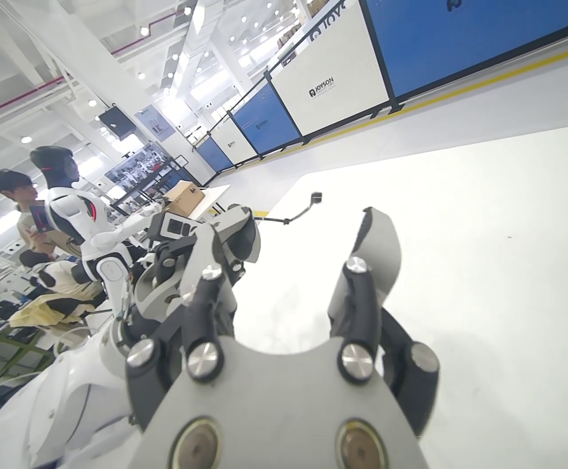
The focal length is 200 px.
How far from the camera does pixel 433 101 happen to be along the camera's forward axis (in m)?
1.89

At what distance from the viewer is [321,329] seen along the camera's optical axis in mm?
298

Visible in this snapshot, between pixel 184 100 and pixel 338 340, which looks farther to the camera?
pixel 184 100

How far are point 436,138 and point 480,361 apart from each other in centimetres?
180.3

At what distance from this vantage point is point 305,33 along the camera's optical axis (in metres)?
2.23

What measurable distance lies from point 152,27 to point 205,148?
220.4 centimetres

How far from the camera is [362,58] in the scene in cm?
212.6

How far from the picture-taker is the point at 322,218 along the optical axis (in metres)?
0.49

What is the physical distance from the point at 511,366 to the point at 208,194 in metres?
1.92

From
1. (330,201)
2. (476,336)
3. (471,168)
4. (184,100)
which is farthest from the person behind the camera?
(184,100)

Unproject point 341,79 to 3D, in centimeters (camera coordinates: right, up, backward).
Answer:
(53.5, 168.0, -236.3)

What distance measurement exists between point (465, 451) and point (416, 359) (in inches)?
7.77

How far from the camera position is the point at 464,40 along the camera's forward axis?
166.1cm

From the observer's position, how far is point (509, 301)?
20.9cm

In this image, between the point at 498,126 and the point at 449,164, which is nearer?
the point at 449,164

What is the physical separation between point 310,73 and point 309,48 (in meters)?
0.24

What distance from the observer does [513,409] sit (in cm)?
16.2

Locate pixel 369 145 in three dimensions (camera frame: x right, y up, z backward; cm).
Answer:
(75.4, 77.8, -204.7)

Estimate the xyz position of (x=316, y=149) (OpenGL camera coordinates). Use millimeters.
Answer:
(272, 1001, -2795)

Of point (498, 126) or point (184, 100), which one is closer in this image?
point (498, 126)

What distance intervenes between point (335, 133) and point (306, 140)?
0.65 metres

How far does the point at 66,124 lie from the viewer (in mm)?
3618

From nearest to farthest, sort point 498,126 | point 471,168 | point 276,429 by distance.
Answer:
point 276,429
point 471,168
point 498,126
